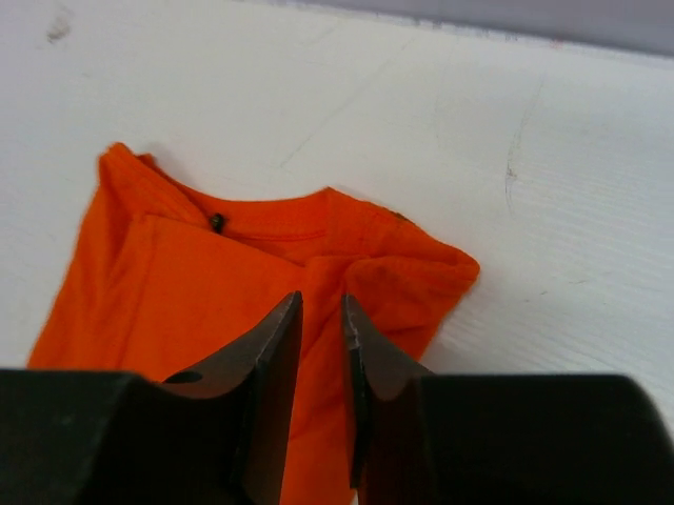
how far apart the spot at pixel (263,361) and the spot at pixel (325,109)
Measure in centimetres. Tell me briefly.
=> Best guess: 17.3 centimetres.
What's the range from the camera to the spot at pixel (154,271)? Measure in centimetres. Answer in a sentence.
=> That's 22.1 centimetres.
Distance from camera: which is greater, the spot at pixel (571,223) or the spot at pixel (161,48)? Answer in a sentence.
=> The spot at pixel (161,48) sits farther back.
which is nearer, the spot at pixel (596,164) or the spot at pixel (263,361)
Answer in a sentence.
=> The spot at pixel (263,361) is closest.
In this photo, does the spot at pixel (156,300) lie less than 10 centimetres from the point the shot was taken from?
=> no
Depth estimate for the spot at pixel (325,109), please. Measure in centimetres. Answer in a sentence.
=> The depth is 22.6 centimetres.
